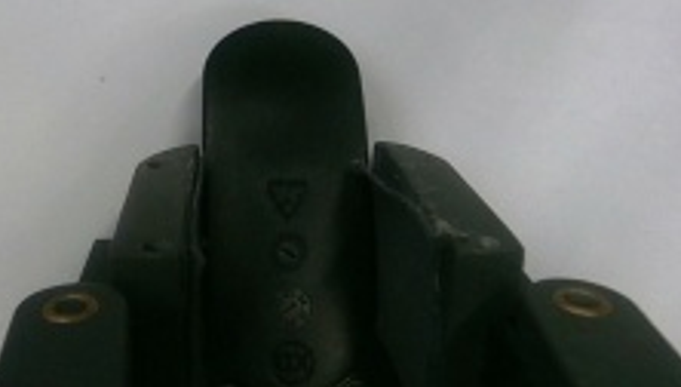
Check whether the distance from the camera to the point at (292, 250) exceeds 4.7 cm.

Yes

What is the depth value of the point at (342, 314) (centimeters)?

Looks like 8.6 cm.

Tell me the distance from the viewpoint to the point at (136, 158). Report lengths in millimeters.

Estimated at 115 mm.

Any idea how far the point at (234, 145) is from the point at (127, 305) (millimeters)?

Somewhere around 31 mm.

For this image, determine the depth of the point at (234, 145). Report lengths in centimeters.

9.2 cm, roughly.

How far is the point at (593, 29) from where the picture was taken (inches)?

Maybe 5.1 in.

